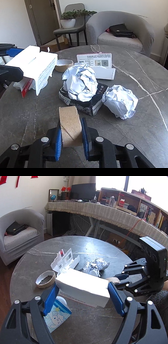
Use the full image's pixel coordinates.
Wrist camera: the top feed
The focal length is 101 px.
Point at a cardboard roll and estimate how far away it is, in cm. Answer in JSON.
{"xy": [69, 126], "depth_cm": 10.2}
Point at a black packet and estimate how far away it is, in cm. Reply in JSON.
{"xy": [88, 105], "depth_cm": 13.9}
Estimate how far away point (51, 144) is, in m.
0.077
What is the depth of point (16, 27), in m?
1.511
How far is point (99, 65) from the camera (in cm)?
20.5
